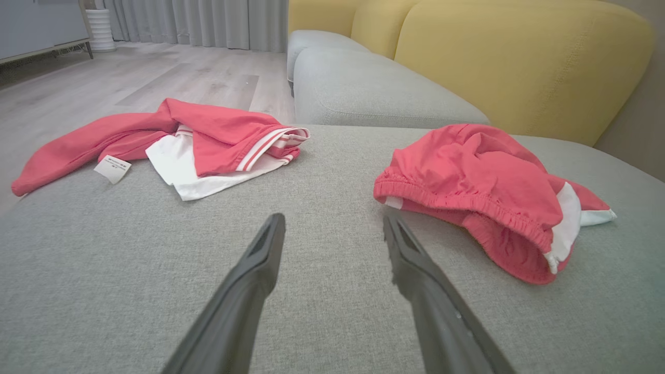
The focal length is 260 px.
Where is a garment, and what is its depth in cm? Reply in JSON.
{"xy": [465, 177], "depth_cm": 23.9}
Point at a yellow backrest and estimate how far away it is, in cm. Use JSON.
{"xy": [541, 58], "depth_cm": 67.2}
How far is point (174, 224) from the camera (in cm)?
22.9
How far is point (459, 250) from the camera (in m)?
0.238
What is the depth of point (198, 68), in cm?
223.5
